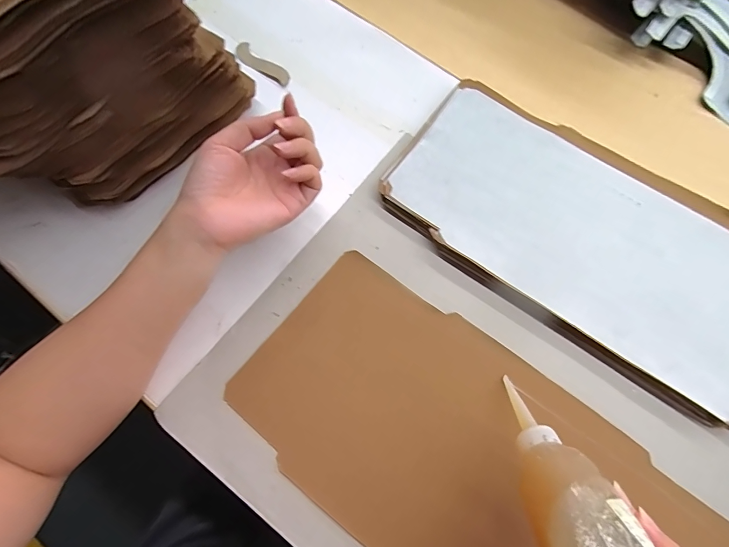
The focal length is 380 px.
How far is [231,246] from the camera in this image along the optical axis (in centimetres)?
29.0

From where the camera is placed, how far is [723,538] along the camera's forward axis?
0.978 ft

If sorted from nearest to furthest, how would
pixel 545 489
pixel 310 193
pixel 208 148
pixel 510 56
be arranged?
pixel 545 489, pixel 208 148, pixel 310 193, pixel 510 56

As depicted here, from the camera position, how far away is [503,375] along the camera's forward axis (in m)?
0.335

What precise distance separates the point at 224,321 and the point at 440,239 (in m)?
0.212

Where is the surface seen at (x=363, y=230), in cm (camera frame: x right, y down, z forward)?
(-0.1, -4.3, 37.9)

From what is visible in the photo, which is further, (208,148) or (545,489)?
(208,148)

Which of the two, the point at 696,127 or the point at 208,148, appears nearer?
the point at 208,148

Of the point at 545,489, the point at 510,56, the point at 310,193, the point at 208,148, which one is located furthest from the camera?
the point at 510,56

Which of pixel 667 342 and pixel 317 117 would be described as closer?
pixel 667 342

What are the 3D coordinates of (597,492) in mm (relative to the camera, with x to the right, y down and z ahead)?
(137, 129, 225)

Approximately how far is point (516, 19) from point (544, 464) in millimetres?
497

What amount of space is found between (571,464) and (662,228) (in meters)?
0.258

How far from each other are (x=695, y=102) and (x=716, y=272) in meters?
0.216

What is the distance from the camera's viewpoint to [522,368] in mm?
333

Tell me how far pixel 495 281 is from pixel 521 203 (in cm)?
8.6

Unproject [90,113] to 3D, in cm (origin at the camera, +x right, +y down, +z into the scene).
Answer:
(-20.5, -11.9, 28.6)

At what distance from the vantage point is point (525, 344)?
33.7 cm

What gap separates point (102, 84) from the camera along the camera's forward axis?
0.279m

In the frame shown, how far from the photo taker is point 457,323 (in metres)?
0.350

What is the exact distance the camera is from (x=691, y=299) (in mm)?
342

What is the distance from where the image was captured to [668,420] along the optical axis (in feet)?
1.073

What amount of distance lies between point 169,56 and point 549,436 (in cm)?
40.9
